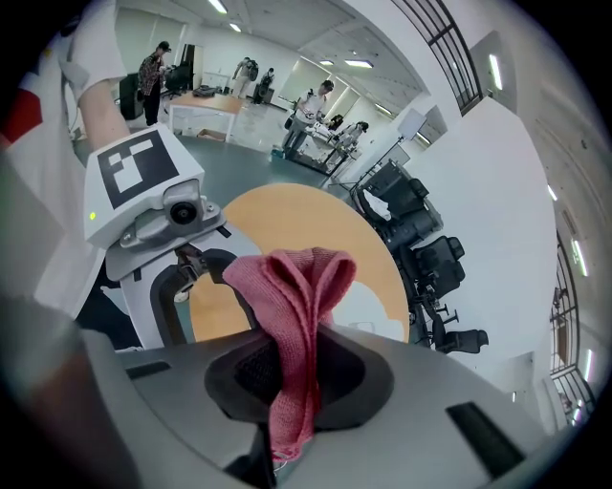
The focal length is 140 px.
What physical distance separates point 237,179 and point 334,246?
1.598 metres

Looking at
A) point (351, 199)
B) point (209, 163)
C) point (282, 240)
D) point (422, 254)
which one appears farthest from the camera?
point (351, 199)

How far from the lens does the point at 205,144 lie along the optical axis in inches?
61.73

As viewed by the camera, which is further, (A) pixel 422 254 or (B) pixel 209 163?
(A) pixel 422 254

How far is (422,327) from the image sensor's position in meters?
2.011

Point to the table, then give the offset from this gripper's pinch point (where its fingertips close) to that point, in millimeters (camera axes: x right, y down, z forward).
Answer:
(286,215), offset (-56, -191, 434)

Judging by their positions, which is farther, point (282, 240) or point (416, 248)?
point (416, 248)

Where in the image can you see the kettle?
(368, 302)

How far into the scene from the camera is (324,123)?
5.440 m

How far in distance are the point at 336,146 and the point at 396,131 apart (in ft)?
3.552

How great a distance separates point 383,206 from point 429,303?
1542 millimetres

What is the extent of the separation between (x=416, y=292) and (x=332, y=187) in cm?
234.8

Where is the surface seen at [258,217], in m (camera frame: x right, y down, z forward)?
(-0.151, -0.118, 0.478)

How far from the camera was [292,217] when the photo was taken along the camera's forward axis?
0.549m

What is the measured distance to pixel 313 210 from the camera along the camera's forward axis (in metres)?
0.630

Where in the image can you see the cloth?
(295,286)

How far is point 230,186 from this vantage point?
1477 millimetres

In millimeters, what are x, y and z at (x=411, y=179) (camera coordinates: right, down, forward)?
(1624, -1086, 1733)

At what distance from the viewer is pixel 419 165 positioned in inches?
87.40

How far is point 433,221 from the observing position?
1.612 meters
